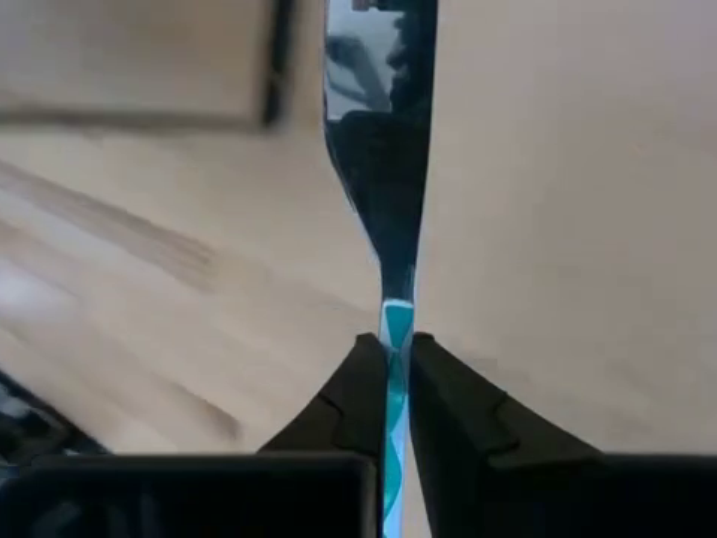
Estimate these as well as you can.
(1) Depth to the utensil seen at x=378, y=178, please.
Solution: about 9.8 centimetres
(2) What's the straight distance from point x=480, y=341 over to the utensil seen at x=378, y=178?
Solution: about 11.4 centimetres
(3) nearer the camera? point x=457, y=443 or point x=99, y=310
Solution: point x=457, y=443
